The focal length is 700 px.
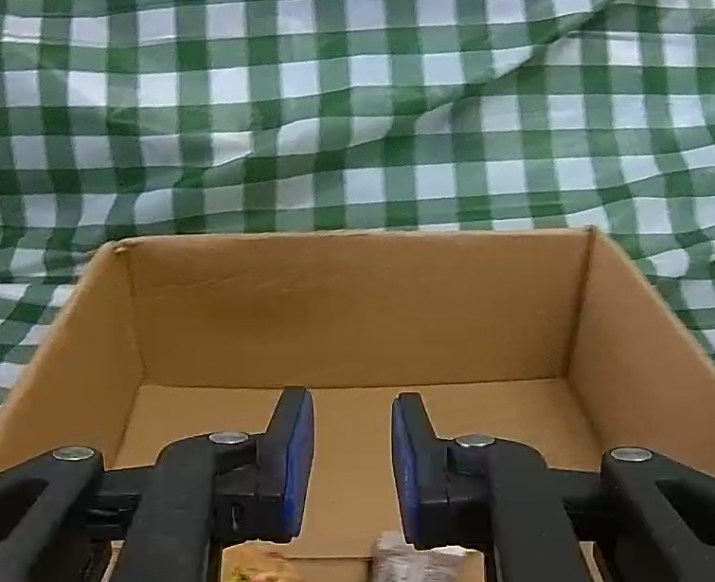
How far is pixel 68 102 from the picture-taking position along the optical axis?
1.815 feet

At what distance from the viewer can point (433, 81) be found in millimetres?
581

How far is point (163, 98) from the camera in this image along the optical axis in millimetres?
577

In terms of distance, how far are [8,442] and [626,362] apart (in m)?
0.293

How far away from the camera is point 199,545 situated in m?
0.071

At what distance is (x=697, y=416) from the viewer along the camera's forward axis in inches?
10.74

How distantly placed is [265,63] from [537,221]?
270 mm

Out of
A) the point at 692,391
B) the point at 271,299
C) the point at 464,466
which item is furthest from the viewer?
the point at 271,299

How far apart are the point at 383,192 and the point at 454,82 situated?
0.373 ft

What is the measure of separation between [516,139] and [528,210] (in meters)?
0.068

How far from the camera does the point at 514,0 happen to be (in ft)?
1.908

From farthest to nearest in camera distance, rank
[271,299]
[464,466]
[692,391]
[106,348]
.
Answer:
1. [271,299]
2. [106,348]
3. [692,391]
4. [464,466]

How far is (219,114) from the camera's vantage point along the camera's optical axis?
582 millimetres

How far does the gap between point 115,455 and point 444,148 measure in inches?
15.16

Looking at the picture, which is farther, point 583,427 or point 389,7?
point 389,7

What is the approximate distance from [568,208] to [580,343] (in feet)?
0.678

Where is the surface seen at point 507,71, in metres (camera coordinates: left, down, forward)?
(-0.130, -0.189, 0.584)

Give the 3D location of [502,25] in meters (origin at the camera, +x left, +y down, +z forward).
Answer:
(-0.129, -0.233, 0.585)

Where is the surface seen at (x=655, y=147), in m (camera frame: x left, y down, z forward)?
(-0.273, -0.128, 0.597)

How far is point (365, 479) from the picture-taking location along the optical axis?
14.51 inches

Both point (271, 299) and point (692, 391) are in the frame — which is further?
point (271, 299)

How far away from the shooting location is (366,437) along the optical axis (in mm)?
397

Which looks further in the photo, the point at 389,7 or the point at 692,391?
the point at 389,7
